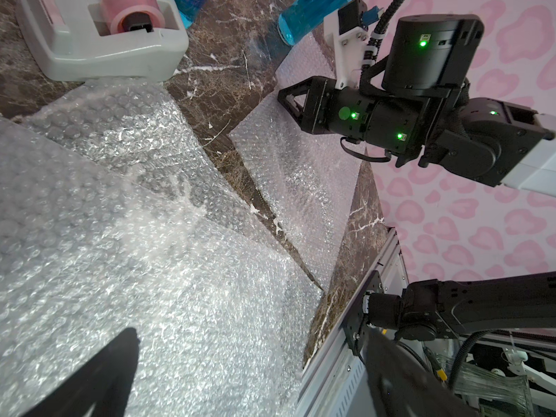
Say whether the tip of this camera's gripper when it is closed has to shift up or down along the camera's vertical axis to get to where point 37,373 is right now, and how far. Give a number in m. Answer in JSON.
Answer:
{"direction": "down", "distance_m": 0.054}

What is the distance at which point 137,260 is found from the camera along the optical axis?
0.635 ft

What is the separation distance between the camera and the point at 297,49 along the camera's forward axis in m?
0.46

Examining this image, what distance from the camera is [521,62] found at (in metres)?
0.52

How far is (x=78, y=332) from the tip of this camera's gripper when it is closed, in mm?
154

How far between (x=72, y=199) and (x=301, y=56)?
0.46m

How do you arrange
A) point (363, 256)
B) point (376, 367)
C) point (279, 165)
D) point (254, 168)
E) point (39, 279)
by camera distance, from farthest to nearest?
point (363, 256) → point (279, 165) → point (254, 168) → point (39, 279) → point (376, 367)

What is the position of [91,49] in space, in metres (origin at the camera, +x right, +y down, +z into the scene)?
(-0.142, -0.113, 0.161)

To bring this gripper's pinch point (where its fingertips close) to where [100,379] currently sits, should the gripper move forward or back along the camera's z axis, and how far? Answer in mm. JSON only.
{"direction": "back", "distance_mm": 31}

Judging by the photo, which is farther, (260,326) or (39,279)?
(260,326)

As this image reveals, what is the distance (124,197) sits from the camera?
0.629ft

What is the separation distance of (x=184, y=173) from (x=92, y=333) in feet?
0.50

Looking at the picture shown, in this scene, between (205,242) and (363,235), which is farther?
(363,235)

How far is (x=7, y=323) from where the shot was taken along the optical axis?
0.424ft

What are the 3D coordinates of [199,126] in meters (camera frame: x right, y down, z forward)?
(-0.093, -0.089, 0.263)

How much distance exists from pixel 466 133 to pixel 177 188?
0.29 meters

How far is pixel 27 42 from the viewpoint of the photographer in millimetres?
151

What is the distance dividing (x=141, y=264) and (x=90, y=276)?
0.125 ft

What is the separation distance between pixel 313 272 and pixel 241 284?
0.518ft

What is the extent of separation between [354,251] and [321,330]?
0.19 meters

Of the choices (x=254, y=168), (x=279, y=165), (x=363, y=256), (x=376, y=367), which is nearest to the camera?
(x=376, y=367)

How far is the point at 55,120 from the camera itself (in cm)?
16.1

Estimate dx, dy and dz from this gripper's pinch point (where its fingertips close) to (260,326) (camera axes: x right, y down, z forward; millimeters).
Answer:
(-12, 89, 200)

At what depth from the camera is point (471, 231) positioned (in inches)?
26.35

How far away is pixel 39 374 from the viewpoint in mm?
138

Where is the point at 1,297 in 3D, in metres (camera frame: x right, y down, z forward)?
(-0.177, 0.054, 0.128)

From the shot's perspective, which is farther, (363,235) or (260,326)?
(363,235)
